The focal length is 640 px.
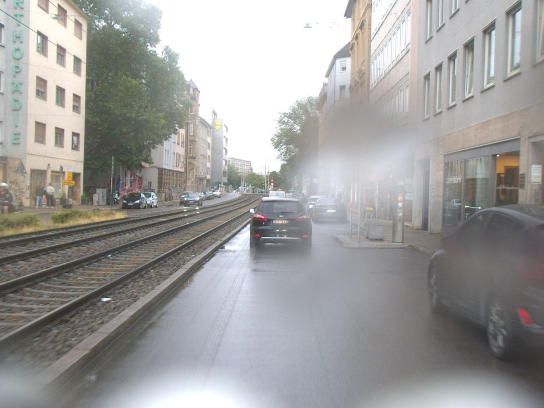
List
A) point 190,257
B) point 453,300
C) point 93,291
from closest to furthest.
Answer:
point 453,300, point 93,291, point 190,257

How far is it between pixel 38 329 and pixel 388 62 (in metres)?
32.3

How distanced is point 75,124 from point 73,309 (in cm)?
5236

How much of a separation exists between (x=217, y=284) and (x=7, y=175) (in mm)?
40340

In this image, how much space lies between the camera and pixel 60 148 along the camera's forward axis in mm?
54728

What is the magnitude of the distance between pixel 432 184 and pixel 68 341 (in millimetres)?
21698

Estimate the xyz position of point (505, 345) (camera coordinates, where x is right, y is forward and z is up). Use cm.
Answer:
(228, 624, -133)

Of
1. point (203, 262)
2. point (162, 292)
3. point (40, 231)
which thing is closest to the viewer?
point (162, 292)

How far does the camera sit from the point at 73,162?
190ft

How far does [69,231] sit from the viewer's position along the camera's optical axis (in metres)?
24.6

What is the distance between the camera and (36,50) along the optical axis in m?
48.2

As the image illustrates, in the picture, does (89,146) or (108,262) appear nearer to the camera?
(108,262)

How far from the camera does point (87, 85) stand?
61.1 m

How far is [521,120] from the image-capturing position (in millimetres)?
16850

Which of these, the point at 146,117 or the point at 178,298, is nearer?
the point at 178,298

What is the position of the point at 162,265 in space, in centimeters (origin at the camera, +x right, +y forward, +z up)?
(-240, 1423, -128)

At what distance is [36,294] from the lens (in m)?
10.5

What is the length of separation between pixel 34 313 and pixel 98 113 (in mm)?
57247

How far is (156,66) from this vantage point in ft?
214

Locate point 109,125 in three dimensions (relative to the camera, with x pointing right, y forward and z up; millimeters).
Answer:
(-18839, 75441, 8682)

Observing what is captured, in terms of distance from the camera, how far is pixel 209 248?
17874 millimetres

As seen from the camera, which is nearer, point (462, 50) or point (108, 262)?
point (108, 262)

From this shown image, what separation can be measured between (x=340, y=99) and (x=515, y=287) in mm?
71779
